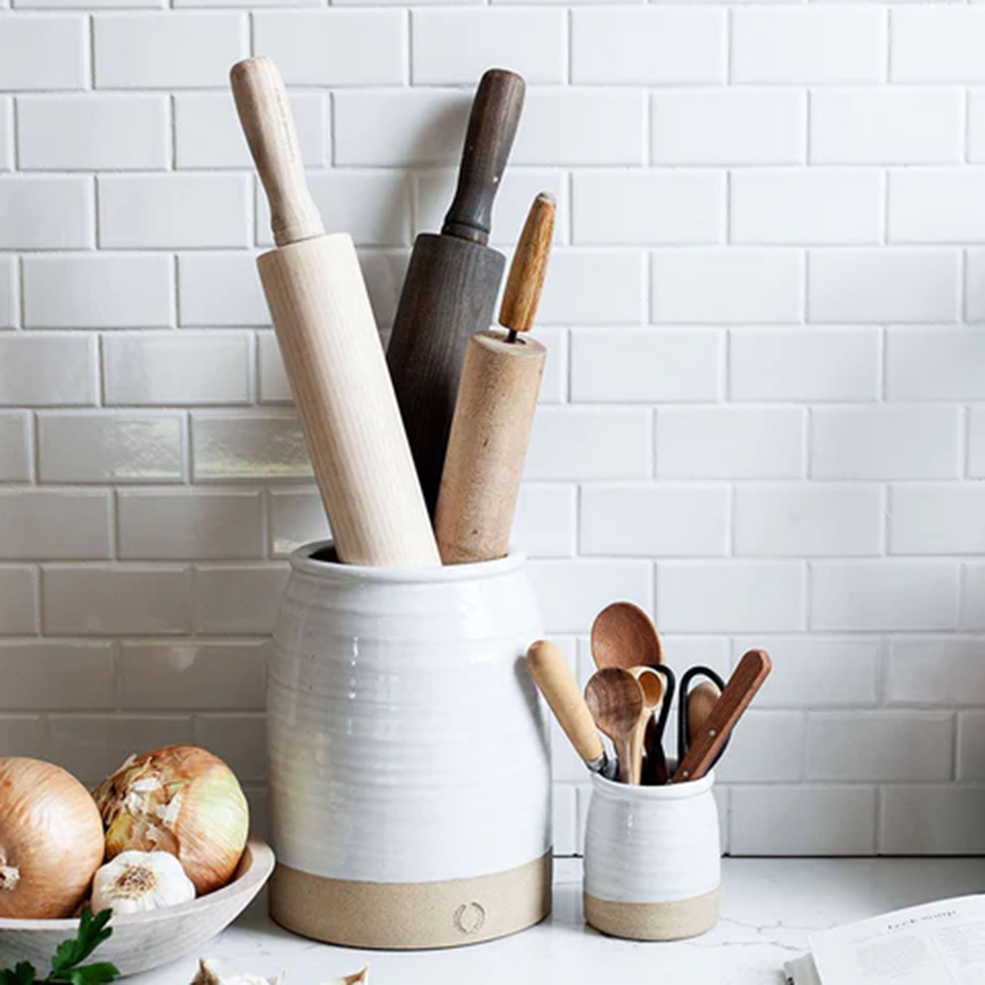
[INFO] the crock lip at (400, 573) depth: 5.5 ft.
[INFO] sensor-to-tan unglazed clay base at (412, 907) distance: 5.6 ft.
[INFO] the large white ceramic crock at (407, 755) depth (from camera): 5.5 ft.
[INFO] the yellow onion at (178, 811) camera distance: 5.5 ft.
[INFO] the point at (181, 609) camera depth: 6.2 ft.
